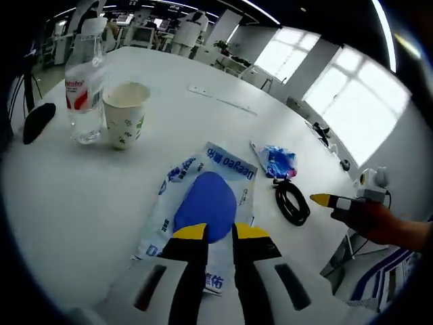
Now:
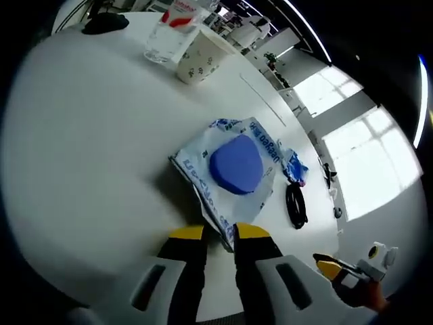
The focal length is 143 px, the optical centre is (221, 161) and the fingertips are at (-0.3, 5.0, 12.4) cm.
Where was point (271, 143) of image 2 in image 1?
[238, 161]
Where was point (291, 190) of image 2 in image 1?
[281, 192]
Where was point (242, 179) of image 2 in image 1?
[215, 222]
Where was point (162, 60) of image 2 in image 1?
[94, 137]
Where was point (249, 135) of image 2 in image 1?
[210, 168]
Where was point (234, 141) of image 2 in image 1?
[194, 187]
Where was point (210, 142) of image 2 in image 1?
[169, 204]
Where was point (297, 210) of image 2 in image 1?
[294, 207]
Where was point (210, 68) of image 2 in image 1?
[135, 126]
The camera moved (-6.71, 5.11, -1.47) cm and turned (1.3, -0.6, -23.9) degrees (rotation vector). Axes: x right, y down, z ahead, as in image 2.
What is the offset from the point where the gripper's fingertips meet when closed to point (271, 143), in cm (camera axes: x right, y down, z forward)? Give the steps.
In image 1: (238, 161)
Lens distortion: too large to triangulate
Depth ≈ 25.6 cm
Right of the camera ≈ 9.5 cm
Down from the camera ≈ -3.4 cm
From the fingertips = (right, down, depth) - fingertips = (9.5, -3.4, 25.6) - (-0.3, 5.0, 12.4) = (9.8, -8.4, 13.2) cm
Would the fingertips close on that exact spot? no
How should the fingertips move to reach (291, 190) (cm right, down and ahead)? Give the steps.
In image 1: (281, 192)
Lens distortion: small
Corrected for the turn = (281, 192) rotated by (-1.3, 0.6, 23.9) degrees = (265, 218)
Parallax in y = 218 - 190 = 28 px
Pixels from centre = 218 - 161 = 57 px
Depth = (focal length × move down - pixels from centre × move ahead) / parallax = (143 × 5.11 - 57 × (-1.47)) / 28 = (730.73 - (-83.79)) / 28 = 814.52 / 28 = 29.1 cm
Right of the camera ≈ 16.0 cm
Down from the camera ≈ 6.6 cm
From the fingertips = (right, down, depth) - fingertips = (16.0, 6.6, 29.1) - (-0.3, 5.0, 12.4) = (16.3, 1.6, 16.7) cm
Would the fingertips close on that exact spot? no
